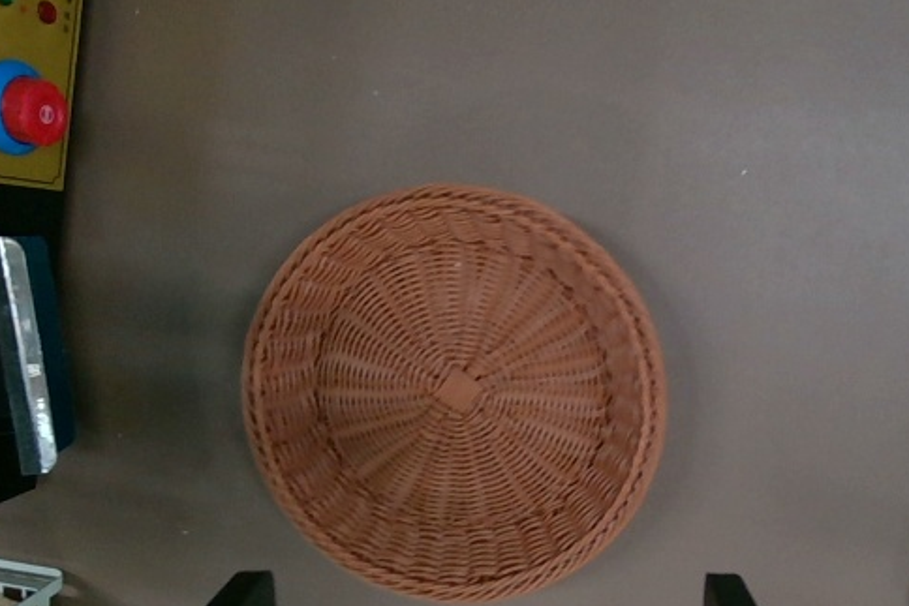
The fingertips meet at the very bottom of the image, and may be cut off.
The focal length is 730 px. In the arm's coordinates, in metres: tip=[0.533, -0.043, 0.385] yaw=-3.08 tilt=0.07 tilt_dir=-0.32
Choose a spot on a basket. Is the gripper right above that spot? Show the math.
Basket: pixel (455, 389)
Where the gripper would land: (561, 350)
Gap right in the image ≈ -0.079 m
Gap up in the image ≈ -0.028 m
Image right, in the arm's axes = (cos(yaw), sin(yaw)) = (cos(-3.08), sin(-3.08)) = (-0.998, -0.062)
Image up, in the arm's axes = (-sin(yaw), cos(yaw)) = (0.062, -0.998)
Move = gap right · image right + gap up · image up = -0.079 · (-0.998, -0.062) + (-0.028) · (0.062, -0.998) = (0.077, 0.033) m
New position = tip + move = (0.533, -0.043) + (0.077, 0.033) = (0.610, -0.010) m
Distance to move = √(0.077² + 0.033²) = 0.084 m
Lined up (within 0.02 m)? 0.084 ≥ 0.02, so no
